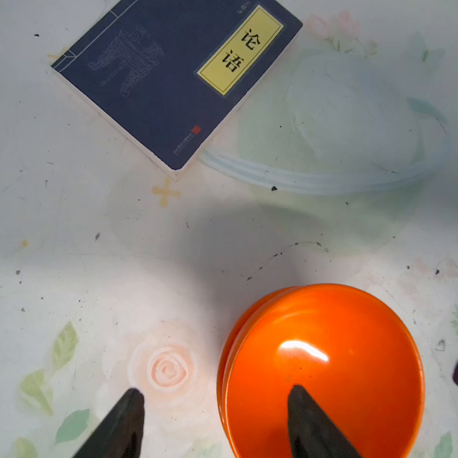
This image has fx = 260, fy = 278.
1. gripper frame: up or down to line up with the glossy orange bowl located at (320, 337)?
To aim directly at the glossy orange bowl located at (320, 337), the end effector must shift, in its own frame, down.
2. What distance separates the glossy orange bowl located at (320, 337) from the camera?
The camera is 17.4 cm from the glossy orange bowl located at (320, 337).
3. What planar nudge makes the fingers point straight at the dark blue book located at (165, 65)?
I'd say 4.2 cm to the left and 11.4 cm up.
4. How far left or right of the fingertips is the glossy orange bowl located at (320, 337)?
7.1 cm to the right, roughly.
